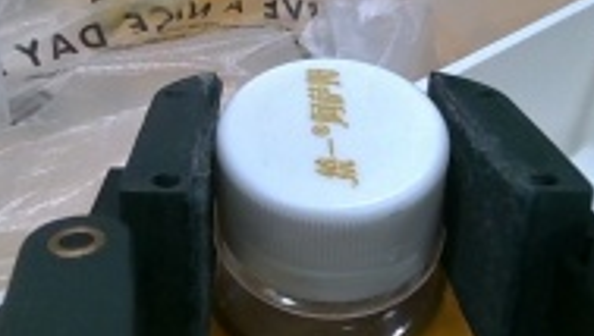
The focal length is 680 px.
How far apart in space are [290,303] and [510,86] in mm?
200

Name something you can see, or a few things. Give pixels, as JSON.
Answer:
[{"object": "white cap", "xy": [334, 149]}]

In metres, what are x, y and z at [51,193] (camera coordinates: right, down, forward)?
(-0.069, 0.007, 0.191)

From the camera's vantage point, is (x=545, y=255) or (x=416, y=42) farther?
(x=416, y=42)

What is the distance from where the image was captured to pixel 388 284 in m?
0.080

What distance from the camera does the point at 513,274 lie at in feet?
0.249

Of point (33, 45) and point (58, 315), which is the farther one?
point (33, 45)

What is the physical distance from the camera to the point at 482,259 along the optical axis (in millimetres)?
81

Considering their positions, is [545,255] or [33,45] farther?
[33,45]

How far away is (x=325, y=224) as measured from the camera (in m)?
0.075

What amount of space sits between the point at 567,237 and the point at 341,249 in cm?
2.4

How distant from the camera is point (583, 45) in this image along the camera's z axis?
0.904 feet

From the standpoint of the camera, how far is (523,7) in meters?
0.293

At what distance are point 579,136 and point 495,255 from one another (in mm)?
258

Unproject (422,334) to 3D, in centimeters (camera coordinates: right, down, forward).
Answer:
(1.5, 2.0, 8.5)

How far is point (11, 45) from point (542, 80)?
0.230 m

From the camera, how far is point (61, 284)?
0.061 metres

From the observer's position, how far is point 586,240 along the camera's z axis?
0.243 ft
